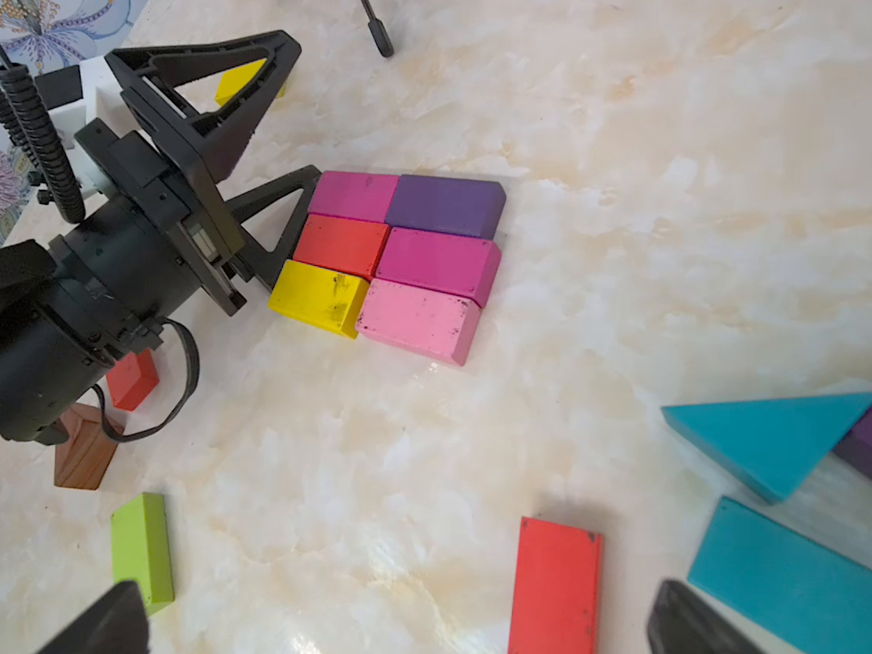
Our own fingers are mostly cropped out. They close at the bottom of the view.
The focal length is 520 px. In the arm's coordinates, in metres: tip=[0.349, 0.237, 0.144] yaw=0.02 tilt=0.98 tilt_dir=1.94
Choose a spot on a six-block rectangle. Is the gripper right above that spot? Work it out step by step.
Six-block rectangle: pixel (393, 257)
Going straight down, the gripper lands at: (545, 600)
Offset right in the image: about -0.063 m
Offset up in the image: about 0.152 m
Image right, in the arm's axes = (cos(yaw), sin(yaw)) = (cos(0.02), sin(0.02)) = (1.000, 0.020)
Image up, in the arm's axes = (-sin(yaw), cos(yaw)) = (-0.020, 1.000)
Move = offset right * image right + offset up * image up = -0.063 * (1.000, 0.020) + 0.152 * (-0.020, 1.000) = (-0.066, 0.151) m
Goal = tip + move = (0.349, 0.237) + (-0.066, 0.151) = (0.283, 0.388) m
Distance to move = sqrt((-0.066)^2 + 0.151^2) = 0.165 m
Lined up (within 0.02 m)? 0.165 >= 0.02, so no
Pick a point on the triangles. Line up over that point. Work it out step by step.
Triangles: pixel (770, 439)
Going straight down, the gripper lands at: (545, 600)
Offset right in the image: about 0.078 m
Offset up in the image: about 0.043 m
Image right, in the arm's axes = (cos(yaw), sin(yaw)) = (cos(0.02), sin(0.02)) = (1.000, 0.020)
Image up, in the arm's axes = (-sin(yaw), cos(yaw)) = (-0.020, 1.000)
Move = offset right * image right + offset up * image up = 0.078 * (1.000, 0.020) + 0.043 * (-0.020, 1.000) = (0.077, 0.045) m
Goal = tip + move = (0.349, 0.237) + (0.077, 0.045) = (0.426, 0.282) m
Distance to move = sqrt(0.077^2 + 0.045^2) = 0.089 m
Lined up already (within 0.02 m)? 0.089 >= 0.02, so no
